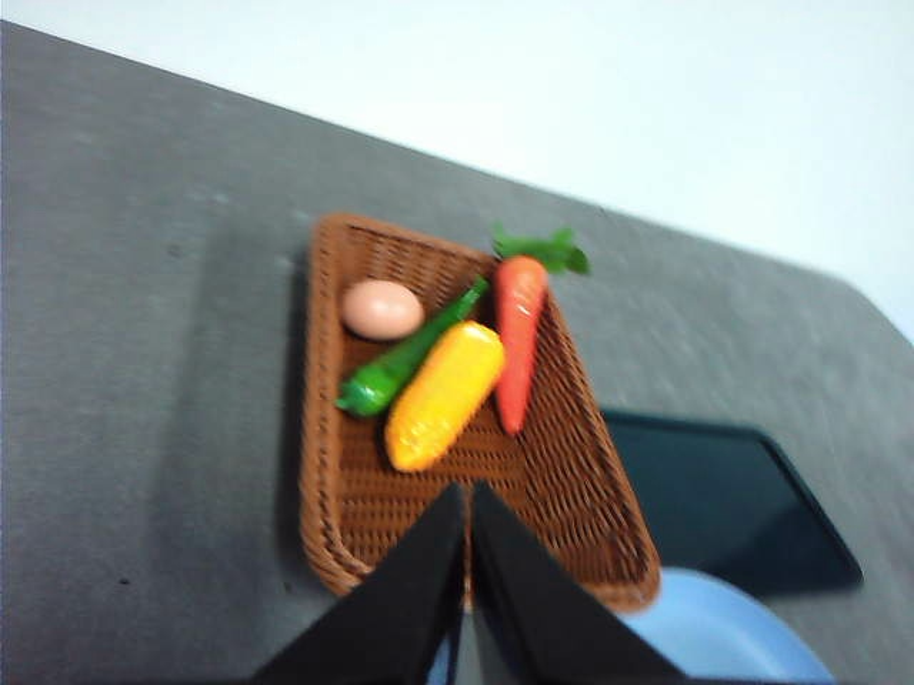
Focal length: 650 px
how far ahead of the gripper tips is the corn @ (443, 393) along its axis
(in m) About 0.255 m along the axis.
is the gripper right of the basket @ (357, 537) yes
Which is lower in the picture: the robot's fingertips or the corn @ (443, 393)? The robot's fingertips are lower in the picture.
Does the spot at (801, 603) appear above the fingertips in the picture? No.
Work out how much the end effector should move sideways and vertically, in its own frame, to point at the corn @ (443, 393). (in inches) It's 0.6 in left and 3.8 in down in the gripper's frame.
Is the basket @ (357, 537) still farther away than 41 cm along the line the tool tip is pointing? no
